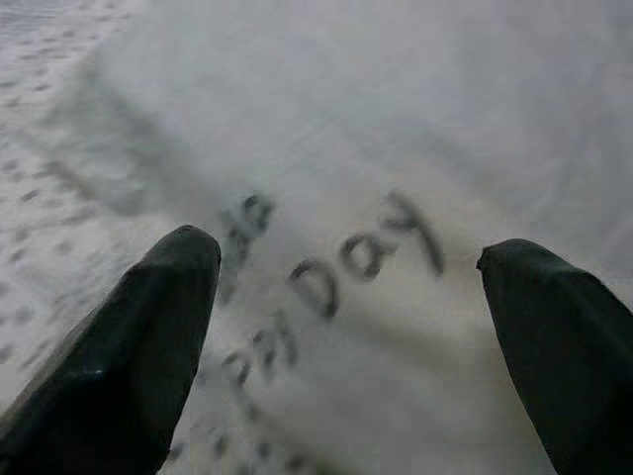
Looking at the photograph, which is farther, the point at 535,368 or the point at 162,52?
the point at 162,52

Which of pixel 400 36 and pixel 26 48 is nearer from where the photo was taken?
pixel 400 36

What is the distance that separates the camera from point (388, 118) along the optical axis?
0.150 metres

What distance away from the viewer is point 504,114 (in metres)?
0.144

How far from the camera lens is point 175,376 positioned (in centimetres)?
7.4

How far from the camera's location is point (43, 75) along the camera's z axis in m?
0.287

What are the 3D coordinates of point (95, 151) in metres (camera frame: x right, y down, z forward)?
(-0.135, -0.051, 0.243)

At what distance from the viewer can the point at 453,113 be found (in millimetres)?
146

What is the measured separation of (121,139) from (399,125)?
0.162 m

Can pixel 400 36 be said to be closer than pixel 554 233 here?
No

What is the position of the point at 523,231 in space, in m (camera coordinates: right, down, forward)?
(0.066, -0.001, 0.129)

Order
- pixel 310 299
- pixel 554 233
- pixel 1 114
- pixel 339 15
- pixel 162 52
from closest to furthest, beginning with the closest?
1. pixel 554 233
2. pixel 310 299
3. pixel 339 15
4. pixel 162 52
5. pixel 1 114

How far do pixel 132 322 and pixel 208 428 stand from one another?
0.160m

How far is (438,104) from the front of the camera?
0.148 m

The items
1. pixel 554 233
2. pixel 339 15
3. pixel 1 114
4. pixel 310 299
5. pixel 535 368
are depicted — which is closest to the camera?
pixel 535 368

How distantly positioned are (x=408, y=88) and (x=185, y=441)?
18.7cm

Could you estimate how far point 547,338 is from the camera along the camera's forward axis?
0.075m

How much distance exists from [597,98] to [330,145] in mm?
100

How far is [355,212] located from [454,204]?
34 millimetres

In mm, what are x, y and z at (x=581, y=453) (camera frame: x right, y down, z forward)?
(44, 36, 67)

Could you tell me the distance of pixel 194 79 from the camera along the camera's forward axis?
187 millimetres

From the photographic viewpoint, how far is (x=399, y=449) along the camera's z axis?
0.456 feet

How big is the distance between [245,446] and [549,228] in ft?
0.547
